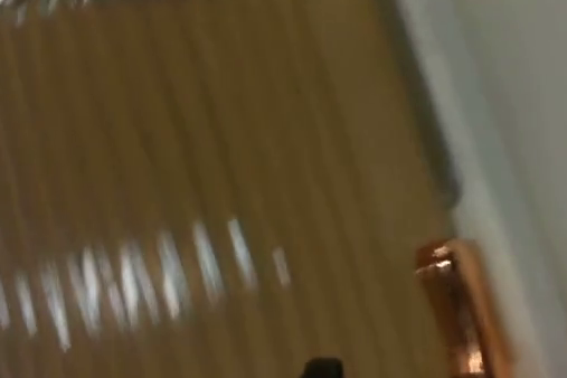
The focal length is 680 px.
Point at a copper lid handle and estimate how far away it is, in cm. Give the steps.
Pixel: (463, 324)
Endpoints: (441, 331), (499, 312)
Size in pixels = sqrt((499 - 441)^2 + (331 - 312)^2) = 61 px
Real size: about 1.5 cm
Distance from the camera = focal length * real size / size in pixels = 680 * 1.5 / 61 = 16.7 cm
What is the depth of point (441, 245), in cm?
18.1
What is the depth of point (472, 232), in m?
0.18
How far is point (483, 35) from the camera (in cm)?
21.8
